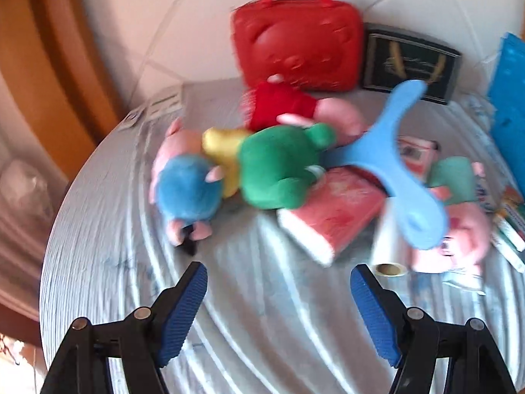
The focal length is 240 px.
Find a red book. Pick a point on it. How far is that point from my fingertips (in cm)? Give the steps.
Where the fingertips would meet: at (276, 265), depth ~ 13.1 cm
Red book: at (342, 203), depth ~ 26.5 cm
Forward = object depth - fingertip depth = 26.5 - 13.1 = 13.4 cm
Right of the fingertips ~ 7.6 cm
Down from the fingertips ~ -3.6 cm
Distance = sqrt(forward**2 + right**2 + down**2) = sqrt(13.4**2 + 7.6**2 + (-3.6)**2) = 15.8 cm
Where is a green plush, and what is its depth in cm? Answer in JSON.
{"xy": [276, 158], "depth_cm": 25.9}
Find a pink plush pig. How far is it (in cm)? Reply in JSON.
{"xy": [465, 245], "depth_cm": 19.5}
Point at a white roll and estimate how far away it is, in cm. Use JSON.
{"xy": [391, 253], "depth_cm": 24.4}
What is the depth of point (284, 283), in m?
0.269
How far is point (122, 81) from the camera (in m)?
0.562
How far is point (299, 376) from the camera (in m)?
0.202
